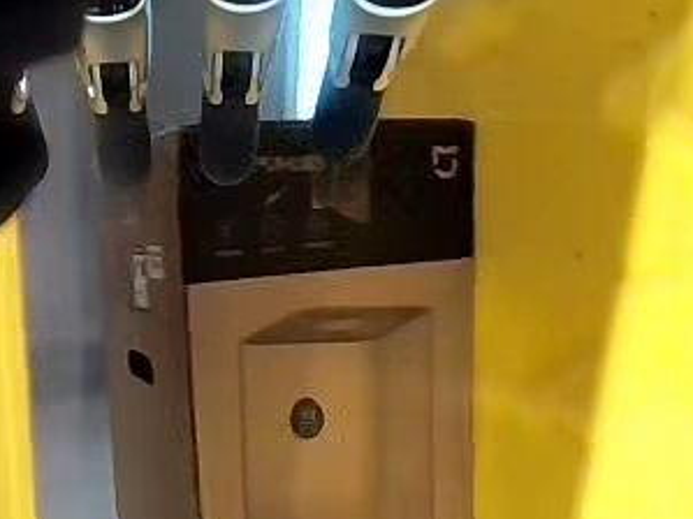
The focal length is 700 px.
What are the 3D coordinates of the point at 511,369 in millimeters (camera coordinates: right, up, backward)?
(121, -84, -577)

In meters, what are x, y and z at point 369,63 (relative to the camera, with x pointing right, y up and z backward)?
(0.004, 0.037, -0.141)

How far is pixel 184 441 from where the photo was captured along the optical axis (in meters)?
0.53

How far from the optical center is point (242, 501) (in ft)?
1.81

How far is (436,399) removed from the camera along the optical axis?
602mm

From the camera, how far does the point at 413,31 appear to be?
0.444 ft

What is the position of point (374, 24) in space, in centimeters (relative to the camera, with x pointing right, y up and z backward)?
(0.4, 4.2, -13.1)

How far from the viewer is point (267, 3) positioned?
114 mm

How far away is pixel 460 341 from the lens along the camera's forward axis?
0.61 m

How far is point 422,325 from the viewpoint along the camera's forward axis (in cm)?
60.3

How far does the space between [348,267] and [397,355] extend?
8.7 cm

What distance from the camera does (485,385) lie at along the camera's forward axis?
1.970ft

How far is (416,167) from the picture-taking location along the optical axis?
1.894 feet

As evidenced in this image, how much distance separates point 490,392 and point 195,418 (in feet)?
0.77
